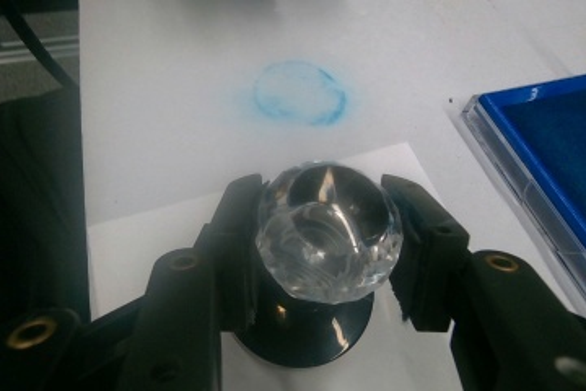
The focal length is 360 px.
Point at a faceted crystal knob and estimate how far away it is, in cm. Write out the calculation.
Pixel: (329, 237)
Edge pixels: (258, 233), (401, 233)
Size in pixels = 401 - 258 = 143 px
Actual size ≈ 3.5 cm
Depth = focal length · actual size / size in pixels = 360 · 3.5 / 143 = 8.8 cm
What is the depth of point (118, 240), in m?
0.140
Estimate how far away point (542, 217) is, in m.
0.158
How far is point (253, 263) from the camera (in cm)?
8.5
